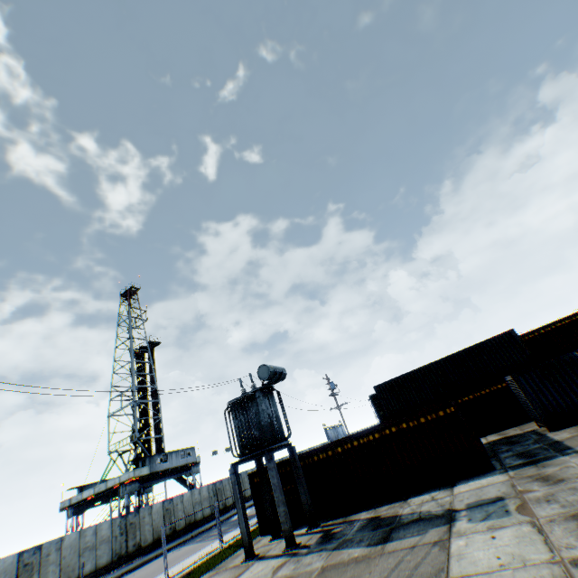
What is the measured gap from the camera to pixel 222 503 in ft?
109

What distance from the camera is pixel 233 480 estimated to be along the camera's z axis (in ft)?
44.7

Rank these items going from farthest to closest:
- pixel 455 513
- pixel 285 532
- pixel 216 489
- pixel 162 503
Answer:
pixel 216 489, pixel 162 503, pixel 285 532, pixel 455 513

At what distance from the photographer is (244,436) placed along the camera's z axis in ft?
46.2

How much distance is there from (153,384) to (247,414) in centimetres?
3356

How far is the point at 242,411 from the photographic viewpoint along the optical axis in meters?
15.2

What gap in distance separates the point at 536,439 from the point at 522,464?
14.4 feet

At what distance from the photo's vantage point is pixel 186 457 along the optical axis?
3647 cm

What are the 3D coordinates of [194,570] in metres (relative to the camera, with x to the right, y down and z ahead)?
(-4.49, 13.38, 13.74)

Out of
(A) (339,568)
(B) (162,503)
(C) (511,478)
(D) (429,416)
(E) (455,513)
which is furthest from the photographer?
(B) (162,503)

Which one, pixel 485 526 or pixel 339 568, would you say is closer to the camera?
pixel 485 526

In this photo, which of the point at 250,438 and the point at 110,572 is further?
the point at 110,572

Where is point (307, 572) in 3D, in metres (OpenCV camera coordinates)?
(0.56, 8.57, 8.75)

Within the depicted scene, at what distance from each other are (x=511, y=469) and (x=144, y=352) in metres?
49.2

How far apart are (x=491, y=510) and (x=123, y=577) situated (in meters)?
24.2

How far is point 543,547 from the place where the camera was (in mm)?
5742

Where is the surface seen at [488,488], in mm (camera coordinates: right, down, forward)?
(6971, 6971, 10117)

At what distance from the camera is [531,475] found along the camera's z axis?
9789 millimetres

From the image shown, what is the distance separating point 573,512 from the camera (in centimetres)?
660

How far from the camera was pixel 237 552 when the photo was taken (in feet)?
46.1

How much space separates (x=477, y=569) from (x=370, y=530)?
537cm

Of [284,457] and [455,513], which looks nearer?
[455,513]

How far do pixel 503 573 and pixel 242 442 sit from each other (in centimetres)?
1146
